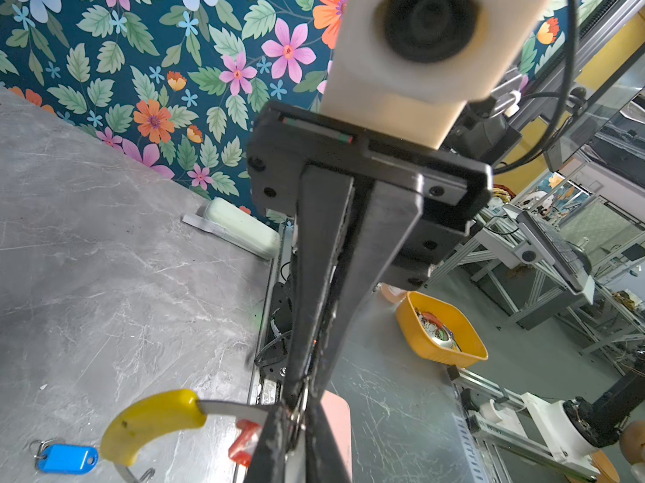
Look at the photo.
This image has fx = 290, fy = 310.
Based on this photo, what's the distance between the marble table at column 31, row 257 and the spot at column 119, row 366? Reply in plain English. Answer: Around 18.6cm.
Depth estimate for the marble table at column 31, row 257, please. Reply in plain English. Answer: Looks like 35.9cm.
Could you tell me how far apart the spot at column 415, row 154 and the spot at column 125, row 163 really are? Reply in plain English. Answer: They're about 65.0cm apart.
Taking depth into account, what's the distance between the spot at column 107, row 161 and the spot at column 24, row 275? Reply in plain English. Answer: Somewhere around 29.0cm.
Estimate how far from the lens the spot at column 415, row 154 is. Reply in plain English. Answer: 12.6cm or so.
